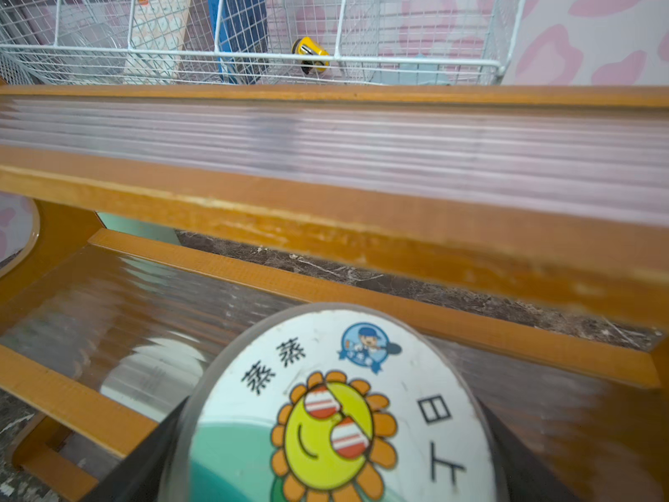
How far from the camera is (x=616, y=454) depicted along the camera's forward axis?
0.148m

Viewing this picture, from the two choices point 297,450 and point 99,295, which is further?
point 99,295

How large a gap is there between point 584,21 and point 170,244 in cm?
45.3

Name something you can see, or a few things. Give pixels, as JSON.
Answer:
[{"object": "sunflower-lid jar", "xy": [329, 417]}]

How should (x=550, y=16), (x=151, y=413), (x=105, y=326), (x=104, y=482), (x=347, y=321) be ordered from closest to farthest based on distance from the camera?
(x=104, y=482) → (x=347, y=321) → (x=151, y=413) → (x=105, y=326) → (x=550, y=16)

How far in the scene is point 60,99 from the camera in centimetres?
16.6

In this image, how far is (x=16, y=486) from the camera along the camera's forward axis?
10.72 inches

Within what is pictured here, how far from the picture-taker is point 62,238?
262 mm

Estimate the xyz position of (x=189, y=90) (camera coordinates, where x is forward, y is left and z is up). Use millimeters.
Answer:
(149, 79, 81)

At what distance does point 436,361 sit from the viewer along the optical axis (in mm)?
86

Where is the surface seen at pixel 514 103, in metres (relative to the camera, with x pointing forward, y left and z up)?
(0.107, -0.066, 0.051)

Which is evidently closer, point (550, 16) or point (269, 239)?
point (269, 239)

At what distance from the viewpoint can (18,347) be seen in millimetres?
201

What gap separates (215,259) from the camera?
0.836 ft

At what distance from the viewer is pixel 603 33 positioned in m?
0.282

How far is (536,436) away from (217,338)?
0.203m

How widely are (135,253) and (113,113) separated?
17.3 centimetres

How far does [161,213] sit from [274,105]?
0.083 metres
